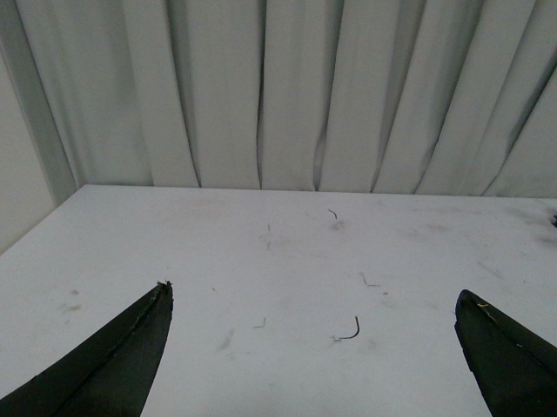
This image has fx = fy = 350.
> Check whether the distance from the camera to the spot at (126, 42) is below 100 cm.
yep
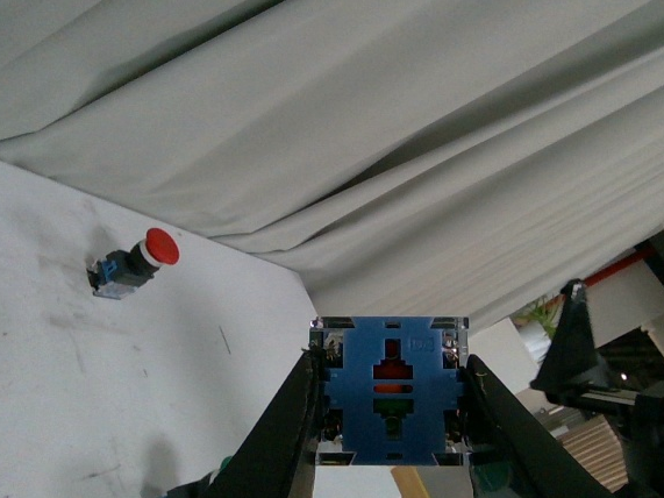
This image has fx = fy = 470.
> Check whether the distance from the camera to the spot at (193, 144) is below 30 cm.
nope
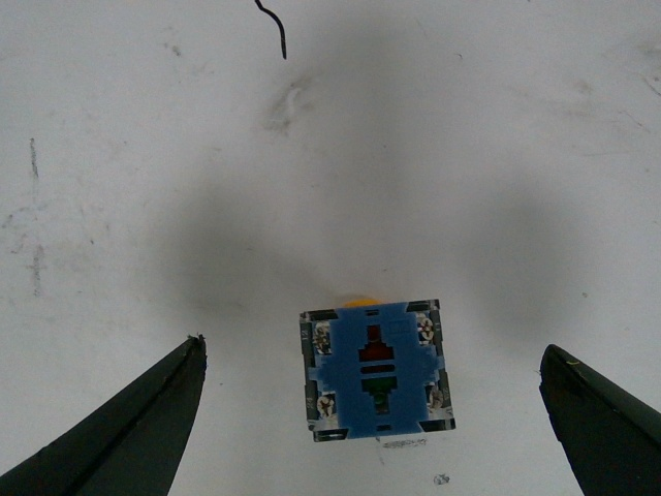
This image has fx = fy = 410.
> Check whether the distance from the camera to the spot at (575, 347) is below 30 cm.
yep
